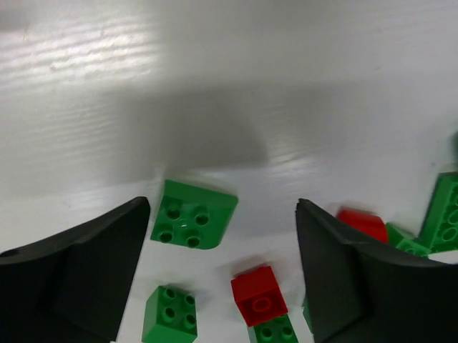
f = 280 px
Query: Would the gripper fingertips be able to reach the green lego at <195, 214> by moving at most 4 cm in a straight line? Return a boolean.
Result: True
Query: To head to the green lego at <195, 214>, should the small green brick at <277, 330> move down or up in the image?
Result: Up.
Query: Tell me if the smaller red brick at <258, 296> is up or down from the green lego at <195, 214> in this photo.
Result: Down.
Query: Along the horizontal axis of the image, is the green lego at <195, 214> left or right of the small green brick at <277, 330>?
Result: Left.
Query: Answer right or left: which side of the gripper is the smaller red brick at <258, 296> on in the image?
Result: Right.
